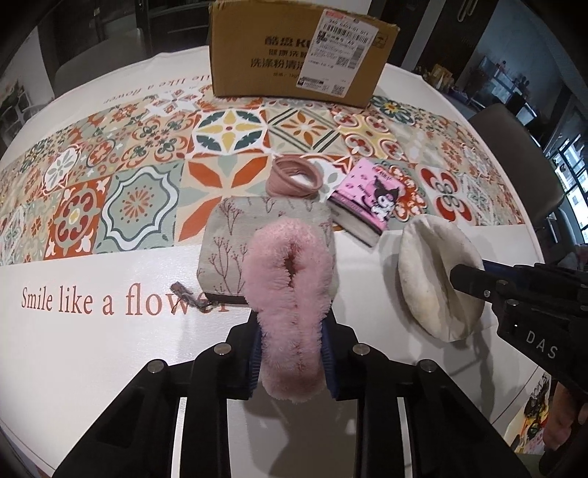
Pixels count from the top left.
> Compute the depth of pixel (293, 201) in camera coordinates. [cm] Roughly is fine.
Approximately 16 centimeters.
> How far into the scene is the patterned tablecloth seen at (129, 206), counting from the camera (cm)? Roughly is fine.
The depth is 17 centimeters.
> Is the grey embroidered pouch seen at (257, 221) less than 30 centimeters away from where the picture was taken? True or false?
True
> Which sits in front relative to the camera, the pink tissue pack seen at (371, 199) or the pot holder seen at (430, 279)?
That's the pot holder.
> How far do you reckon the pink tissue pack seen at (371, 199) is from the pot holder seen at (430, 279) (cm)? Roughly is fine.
Best guess: 8 centimeters.
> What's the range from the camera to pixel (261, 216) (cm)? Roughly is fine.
Roughly 15 centimeters.
